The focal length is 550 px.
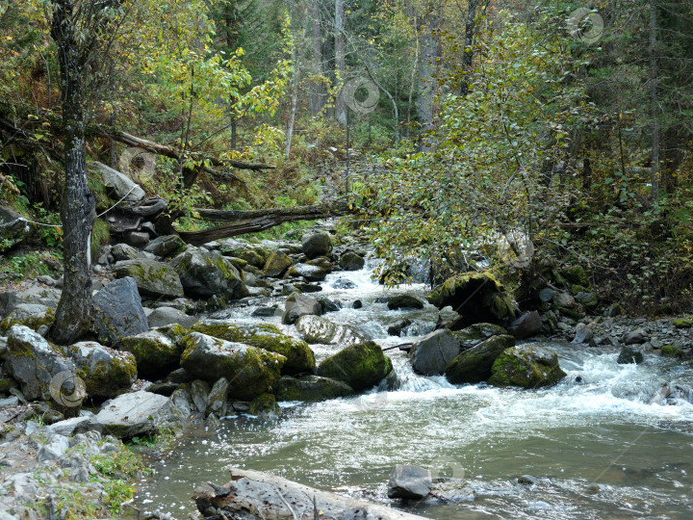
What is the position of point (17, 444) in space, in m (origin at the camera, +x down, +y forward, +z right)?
(1.80, 5.38, -3.20)

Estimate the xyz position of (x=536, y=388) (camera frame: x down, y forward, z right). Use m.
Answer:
(2.04, 8.77, 3.01)

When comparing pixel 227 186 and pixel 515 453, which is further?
pixel 227 186

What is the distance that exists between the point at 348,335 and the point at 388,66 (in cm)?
2034

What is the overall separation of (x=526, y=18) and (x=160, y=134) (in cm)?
1229

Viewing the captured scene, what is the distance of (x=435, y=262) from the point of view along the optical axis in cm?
1026

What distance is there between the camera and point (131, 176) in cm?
1584

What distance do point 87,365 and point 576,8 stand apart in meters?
11.7

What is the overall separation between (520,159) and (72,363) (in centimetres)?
761

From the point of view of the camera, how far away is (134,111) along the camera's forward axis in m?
17.0

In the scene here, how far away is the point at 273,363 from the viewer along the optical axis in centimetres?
808

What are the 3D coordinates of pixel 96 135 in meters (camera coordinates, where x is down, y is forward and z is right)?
(-3.13, 13.89, -6.28)

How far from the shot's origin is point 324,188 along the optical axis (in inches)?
492

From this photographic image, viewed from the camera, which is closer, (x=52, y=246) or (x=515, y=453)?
(x=515, y=453)

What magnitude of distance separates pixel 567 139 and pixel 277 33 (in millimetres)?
23285

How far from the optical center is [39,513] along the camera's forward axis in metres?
4.07

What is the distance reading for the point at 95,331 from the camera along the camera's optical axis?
8258 millimetres

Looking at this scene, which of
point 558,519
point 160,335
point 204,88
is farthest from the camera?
point 204,88

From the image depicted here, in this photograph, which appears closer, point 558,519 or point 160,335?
point 558,519

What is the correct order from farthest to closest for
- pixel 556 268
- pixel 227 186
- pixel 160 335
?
pixel 227 186
pixel 556 268
pixel 160 335

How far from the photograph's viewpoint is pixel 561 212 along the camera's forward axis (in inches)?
440

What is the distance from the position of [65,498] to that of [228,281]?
9.62 meters

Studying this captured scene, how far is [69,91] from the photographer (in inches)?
286
